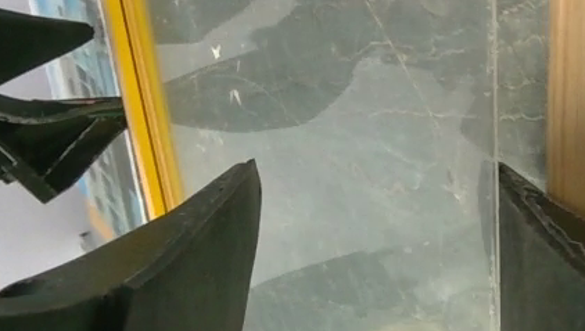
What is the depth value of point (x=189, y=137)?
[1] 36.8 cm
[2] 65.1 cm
1
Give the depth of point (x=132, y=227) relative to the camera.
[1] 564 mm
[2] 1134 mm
1
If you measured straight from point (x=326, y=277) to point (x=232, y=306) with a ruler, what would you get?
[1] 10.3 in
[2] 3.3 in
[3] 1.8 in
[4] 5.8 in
4
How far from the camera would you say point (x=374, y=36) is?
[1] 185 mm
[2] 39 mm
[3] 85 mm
1
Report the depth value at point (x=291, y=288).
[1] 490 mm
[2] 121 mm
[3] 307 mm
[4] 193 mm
3
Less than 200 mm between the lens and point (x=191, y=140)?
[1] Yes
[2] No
2
